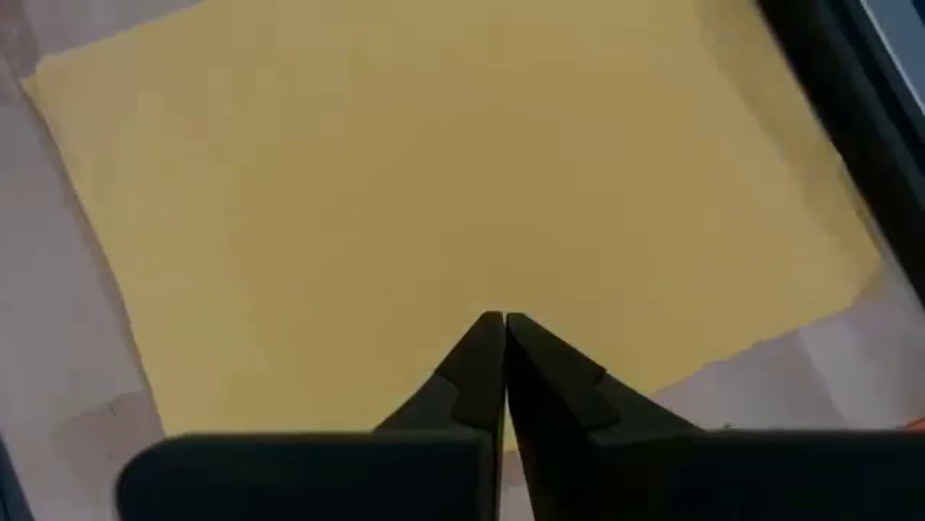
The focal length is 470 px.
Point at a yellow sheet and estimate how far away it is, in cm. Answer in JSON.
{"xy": [434, 188], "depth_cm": 19.9}
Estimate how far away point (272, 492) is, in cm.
3.4
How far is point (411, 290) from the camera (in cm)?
19.6
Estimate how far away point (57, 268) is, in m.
0.199
